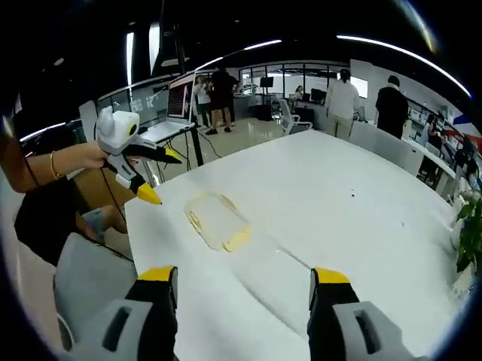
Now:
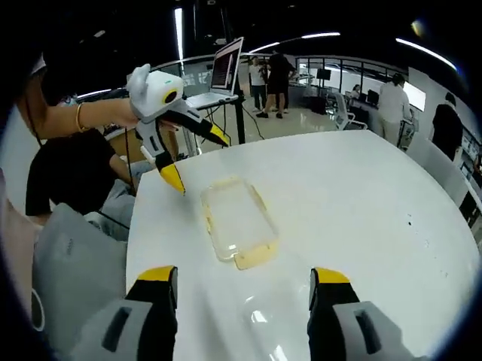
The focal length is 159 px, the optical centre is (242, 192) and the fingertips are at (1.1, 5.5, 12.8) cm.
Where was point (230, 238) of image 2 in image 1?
[216, 232]
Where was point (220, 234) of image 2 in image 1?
[207, 231]
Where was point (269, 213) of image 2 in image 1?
[241, 212]
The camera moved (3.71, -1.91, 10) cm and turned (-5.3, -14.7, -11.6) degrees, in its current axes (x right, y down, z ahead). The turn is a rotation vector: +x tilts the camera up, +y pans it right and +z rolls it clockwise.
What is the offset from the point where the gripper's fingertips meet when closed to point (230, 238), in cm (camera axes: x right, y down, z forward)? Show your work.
In image 1: (216, 232)
Lens distortion: too large to triangulate
Estimated depth ≈ 24.9 cm
Right of the camera ≈ -1.9 cm
Down from the camera ≈ 7.4 cm
From the fingertips = (right, down, depth) − fingertips = (-1.9, 7.4, 24.9) − (1.1, 5.5, 12.8) = (-3.0, 1.9, 12.1) cm
Between the fingers? no
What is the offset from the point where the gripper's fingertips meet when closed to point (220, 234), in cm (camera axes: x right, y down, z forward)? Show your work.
In image 1: (207, 231)
Lens distortion: small
Corrected for the turn = (207, 231) rotated by (5.3, 14.7, 11.6) degrees = (243, 211)
Disparity in x = 243 − 220 = 23 px
Pixels from centre = 243 − 242 = 1 px
Depth = (focal length × move right − pixels from centre × move ahead) / disparity = (159 × 3.71 − 1 × 10) / 23 = (589.89 − 10) / 23 = 579.89 / 23 = 25.2 cm
Right of the camera ≈ -3.6 cm
Down from the camera ≈ 6.9 cm
From the fingertips = (right, down, depth) − fingertips = (-3.6, 6.9, 25.2) − (1.1, 5.5, 12.8) = (-4.7, 1.4, 12.4) cm
Between the fingers? no
